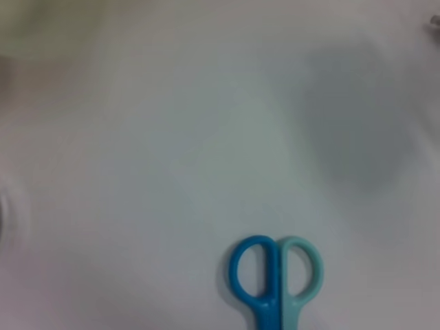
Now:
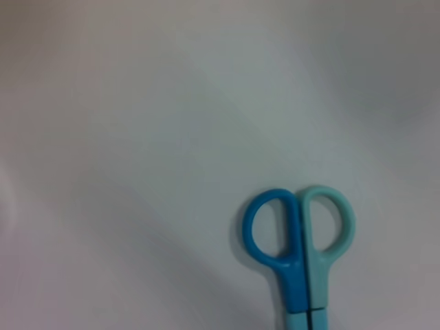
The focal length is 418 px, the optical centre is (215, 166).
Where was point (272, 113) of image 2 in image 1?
[261, 171]
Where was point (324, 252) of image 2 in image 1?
[297, 297]
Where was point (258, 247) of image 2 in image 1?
[242, 287]
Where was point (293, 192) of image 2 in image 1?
[274, 240]
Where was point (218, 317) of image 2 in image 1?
out of view
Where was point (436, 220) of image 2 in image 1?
[390, 278]
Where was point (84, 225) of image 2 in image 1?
[91, 251]
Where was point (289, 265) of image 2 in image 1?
[267, 304]
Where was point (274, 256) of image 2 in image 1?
[254, 295]
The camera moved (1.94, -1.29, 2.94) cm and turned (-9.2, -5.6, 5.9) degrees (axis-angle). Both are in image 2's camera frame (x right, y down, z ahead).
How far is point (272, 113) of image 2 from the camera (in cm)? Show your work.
In image 1: (261, 171)
Lens distortion: small
Corrected for the turn = (261, 171) rotated by (9.2, 5.6, -5.9) degrees = (301, 96)
Parallax in x = 301 − 272 = 29 px
Pixels from centre = 301 − 215 = 86 px
Depth = (focal length × move right − pixels from centre × move ahead) / parallax = (418 × 1.94 − 86 × 2.94) / 29 = (810.92 − 252.84) / 29 = 558.08 / 29 = 19.2 cm
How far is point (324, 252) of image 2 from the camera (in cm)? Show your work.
In image 1: (297, 297)
Lens distortion: small
Corrected for the turn = (297, 297) rotated by (9.2, 5.6, -5.9) degrees = (346, 218)
Parallax in y = 218 − 252 = -34 px
Pixels from centre = 218 − 166 = 52 px
Depth = (focal length × move down − pixels from centre × move ahead) / parallax = (418 × (-1.29) − 52 × 2.94) / (-34) = (-539.22 − 152.88) / (-34) = -692.1 / (-34) = 20.4 cm
